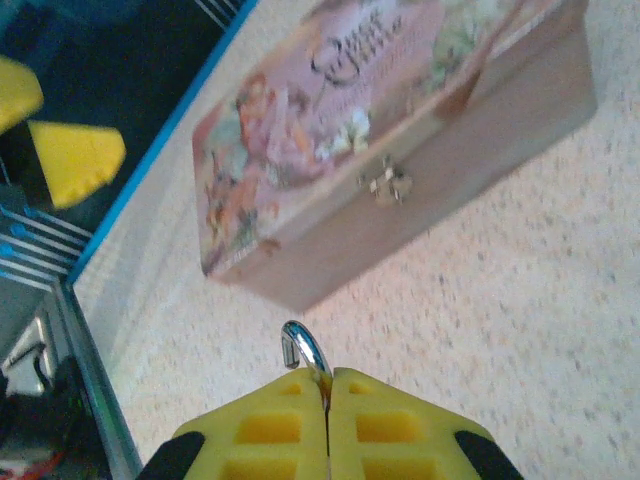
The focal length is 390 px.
Could you estimate how far point (x=418, y=376) is from the camera? [millimeters] 223 mm
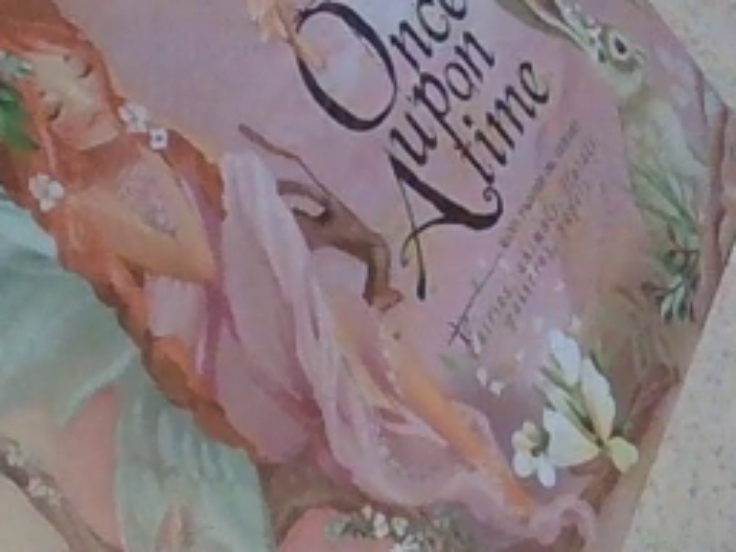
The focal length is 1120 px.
Could you estimate how far the tin located at (x=162, y=268) is from the camera? [millimeters] 178 mm
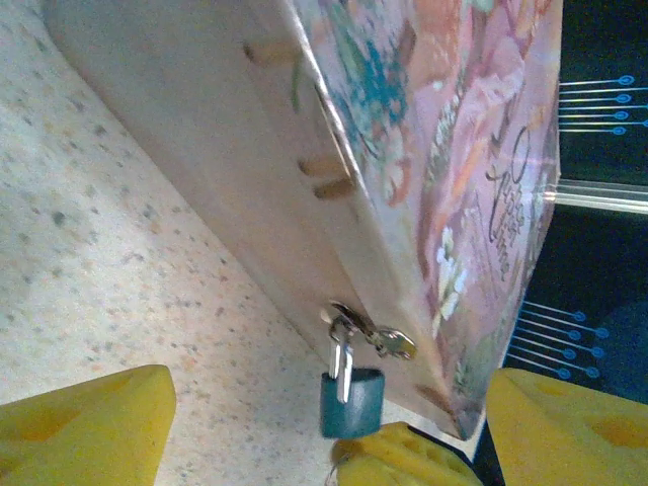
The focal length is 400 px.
Could you estimate how far point (x=444, y=39) is from the camera? [millimeters] 96 mm
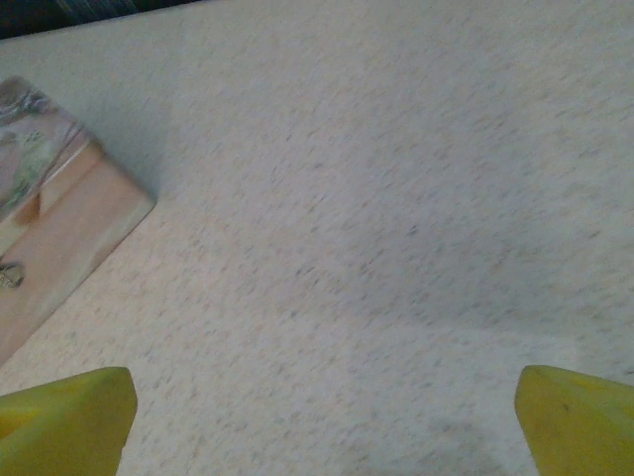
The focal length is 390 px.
Could you estimate how far the tin located at (x=50, y=219) is from the camera? [millimeters] 288 mm
